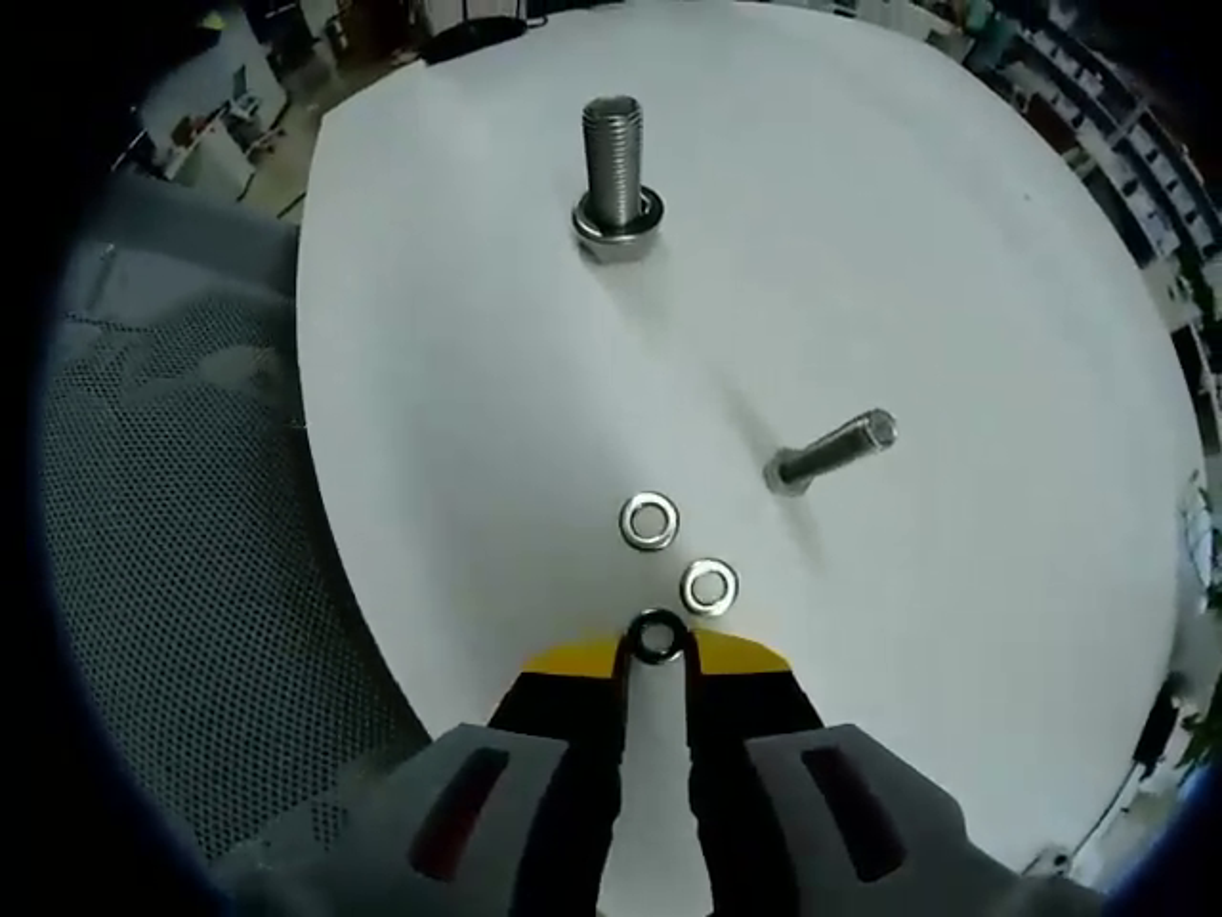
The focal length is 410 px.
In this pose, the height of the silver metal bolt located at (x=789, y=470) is 6.1 centimeters.
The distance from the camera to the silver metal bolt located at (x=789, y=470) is 12.5 centimeters.
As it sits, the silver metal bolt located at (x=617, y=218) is 6.7 centimeters tall.
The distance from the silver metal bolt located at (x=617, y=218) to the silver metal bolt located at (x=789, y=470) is 11.1 centimeters.
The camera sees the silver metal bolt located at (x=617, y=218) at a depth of 13.5 centimeters.
